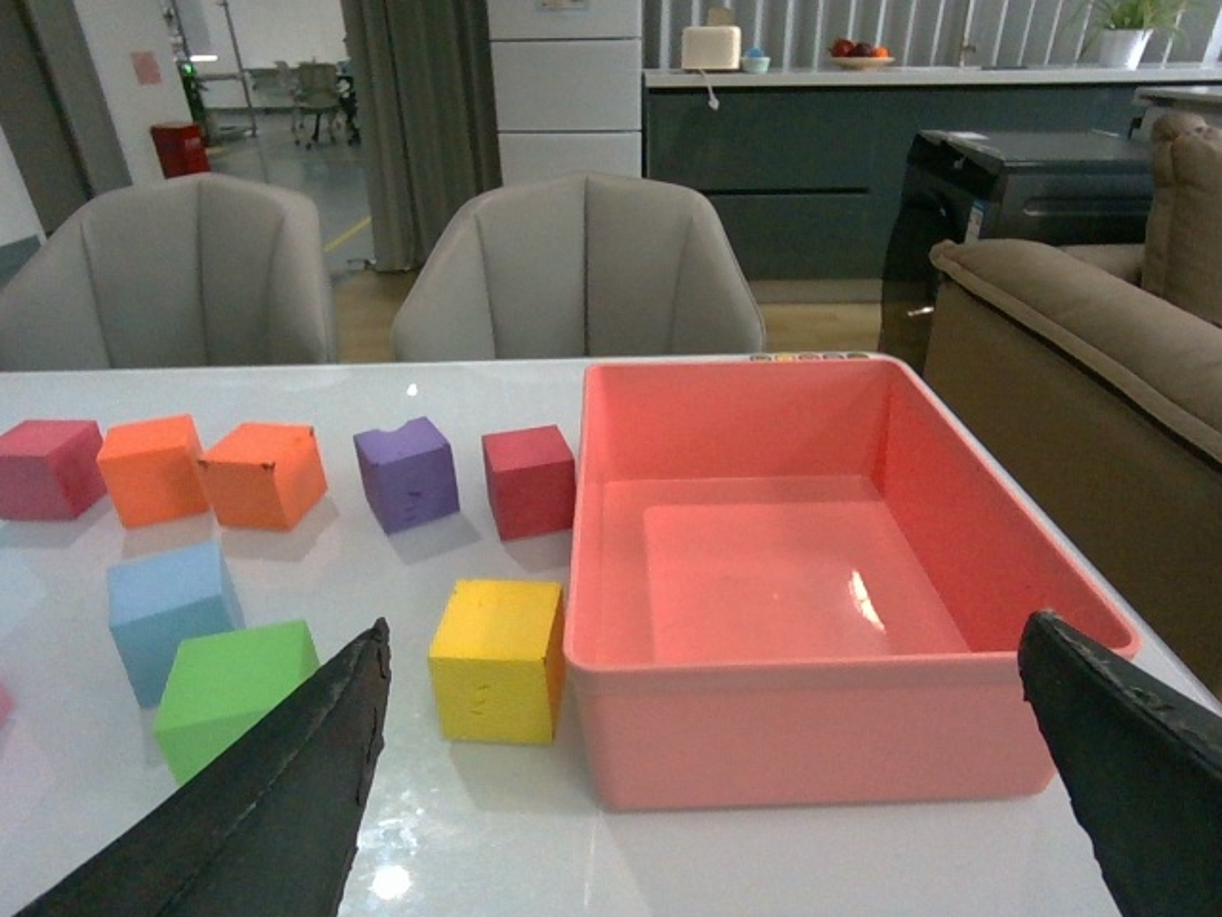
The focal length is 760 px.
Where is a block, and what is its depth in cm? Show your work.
Position in the image: (493, 654)
Opposite edges: (497, 581), (497, 740)
Size in the image = 740 - 581 = 159 px
Actual size ≈ 8.4 cm
Depth = focal length * actual size / size in the image = 760 * 8.4 / 159 = 40.2 cm
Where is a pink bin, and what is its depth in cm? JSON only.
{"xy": [812, 572], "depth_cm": 53.2}
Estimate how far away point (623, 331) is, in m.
1.077
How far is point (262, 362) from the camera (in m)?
1.051
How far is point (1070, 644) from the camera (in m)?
0.089
